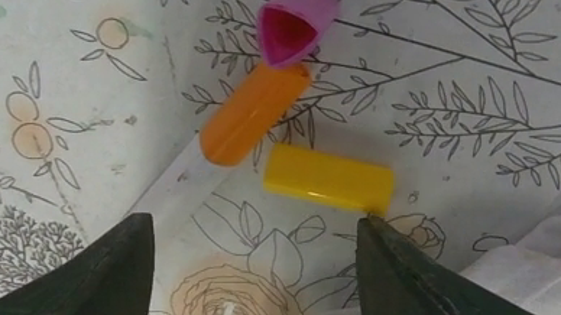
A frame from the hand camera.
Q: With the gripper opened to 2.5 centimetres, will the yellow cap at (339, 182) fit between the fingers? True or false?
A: True
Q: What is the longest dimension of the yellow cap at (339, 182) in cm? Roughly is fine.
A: Best guess, 3 centimetres.
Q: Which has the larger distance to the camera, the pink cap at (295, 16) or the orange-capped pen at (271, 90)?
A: Looks like the orange-capped pen.
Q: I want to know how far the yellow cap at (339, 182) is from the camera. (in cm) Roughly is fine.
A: Roughly 15 centimetres from the viewpoint.
